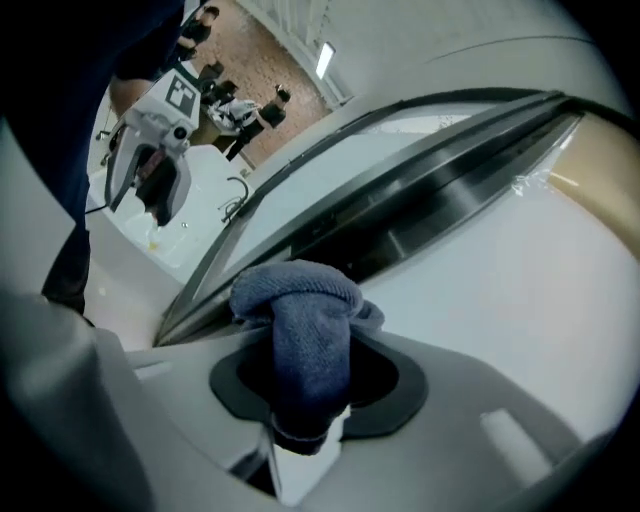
Q: Calculate the distance from pixel (341, 197) to pixel (460, 239). Answer in cm. Digits only.
A: 19.1
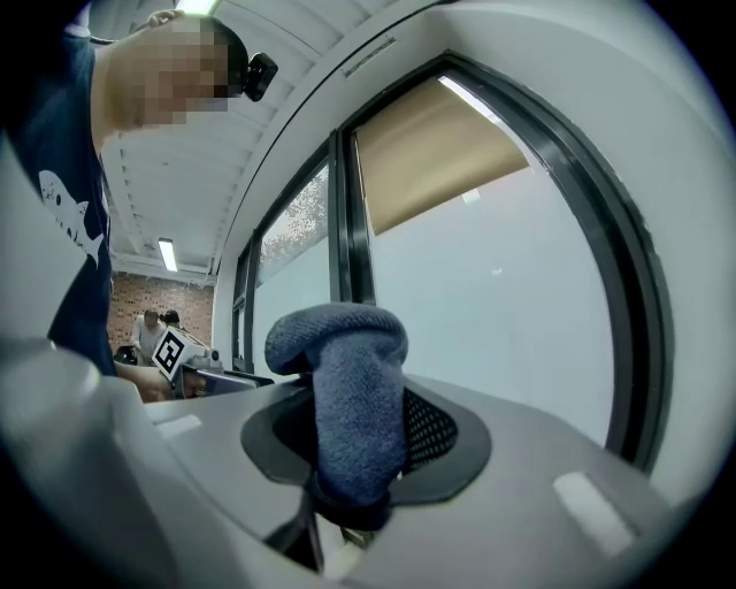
Q: Calculate the distance from pixel (308, 247) to pixel (464, 324). Answer in cm. Digits only.
A: 94.2
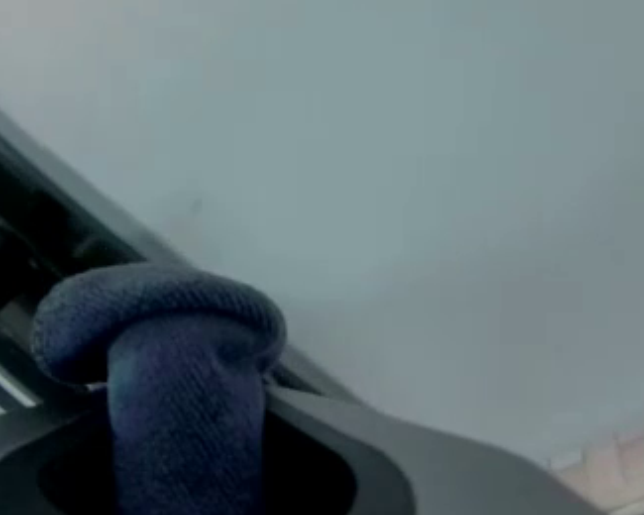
Q: Calculate the distance from pixel (111, 258) to pixel (94, 399). Answer in cm. Digits only.
A: 6.0
